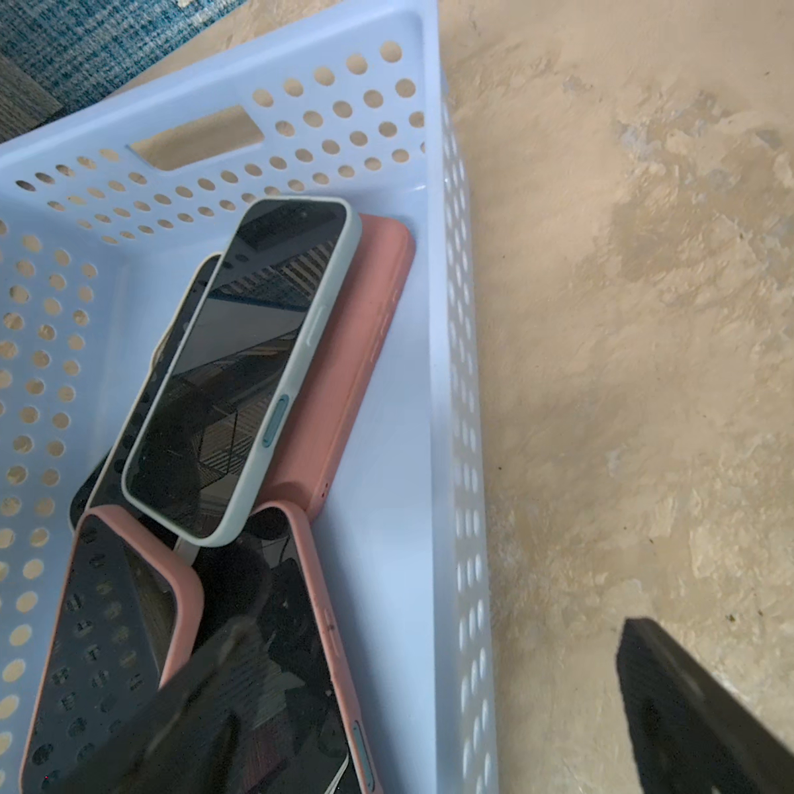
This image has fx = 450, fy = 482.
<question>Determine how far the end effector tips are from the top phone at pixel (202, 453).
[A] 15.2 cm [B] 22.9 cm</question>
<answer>[A]</answer>
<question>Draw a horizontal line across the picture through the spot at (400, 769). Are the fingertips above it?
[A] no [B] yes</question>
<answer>[B]</answer>
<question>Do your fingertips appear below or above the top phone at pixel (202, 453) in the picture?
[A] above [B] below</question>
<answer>[B]</answer>
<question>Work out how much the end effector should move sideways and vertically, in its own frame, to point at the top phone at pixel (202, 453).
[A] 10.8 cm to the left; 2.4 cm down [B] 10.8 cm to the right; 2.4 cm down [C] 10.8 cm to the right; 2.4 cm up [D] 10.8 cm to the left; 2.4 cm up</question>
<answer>[A]</answer>
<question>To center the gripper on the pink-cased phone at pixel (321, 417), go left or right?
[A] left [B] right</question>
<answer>[A]</answer>
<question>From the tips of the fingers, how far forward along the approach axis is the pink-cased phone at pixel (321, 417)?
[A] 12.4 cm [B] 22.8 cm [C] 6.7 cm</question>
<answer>[A]</answer>
